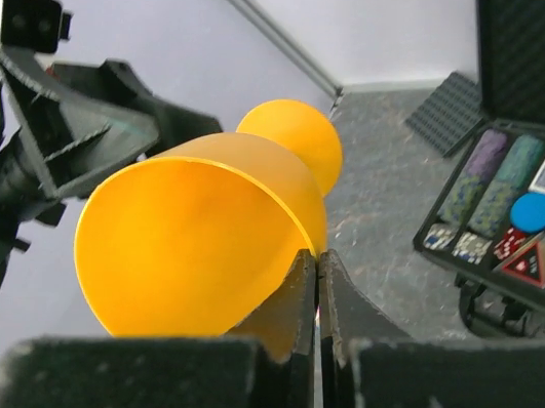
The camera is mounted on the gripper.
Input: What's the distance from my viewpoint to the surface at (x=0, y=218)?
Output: 37.1 centimeters
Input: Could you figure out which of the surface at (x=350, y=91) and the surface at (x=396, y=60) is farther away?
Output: the surface at (x=350, y=91)
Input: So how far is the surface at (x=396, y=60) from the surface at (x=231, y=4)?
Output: 35.1 centimeters
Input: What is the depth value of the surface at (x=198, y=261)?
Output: 19.5 centimeters
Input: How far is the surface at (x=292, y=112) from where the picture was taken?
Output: 28.9 centimeters
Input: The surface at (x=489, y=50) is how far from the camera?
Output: 56.7 centimeters
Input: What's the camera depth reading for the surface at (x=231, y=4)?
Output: 90.8 centimeters
